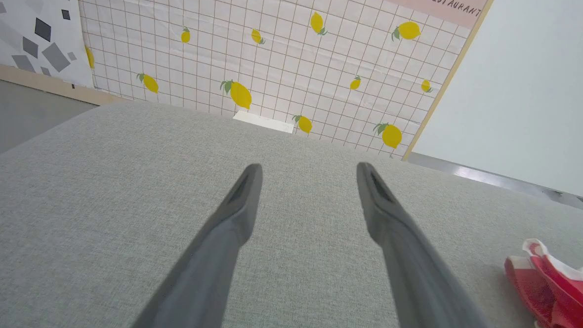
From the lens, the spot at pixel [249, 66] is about 819 mm away.
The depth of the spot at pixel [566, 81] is 879 mm.
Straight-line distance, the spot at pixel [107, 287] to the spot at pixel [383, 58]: 847 mm.
